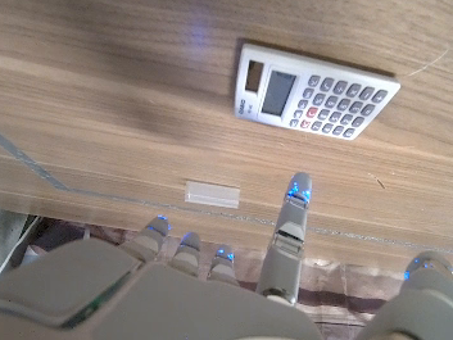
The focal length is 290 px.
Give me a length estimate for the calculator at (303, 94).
8.3 centimetres
